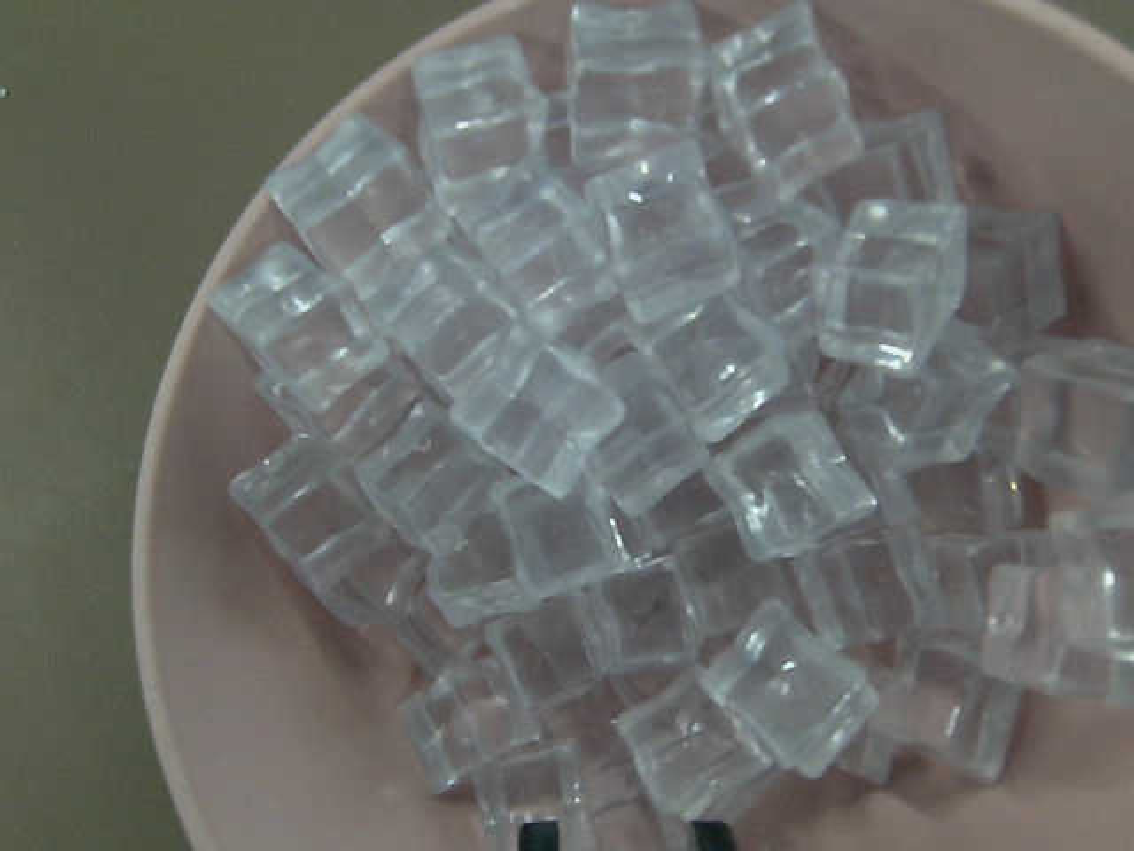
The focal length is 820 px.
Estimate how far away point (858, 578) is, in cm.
17.6
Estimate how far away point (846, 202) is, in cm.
16.0
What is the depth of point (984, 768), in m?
0.172
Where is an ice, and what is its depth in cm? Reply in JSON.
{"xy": [892, 282], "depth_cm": 15.0}
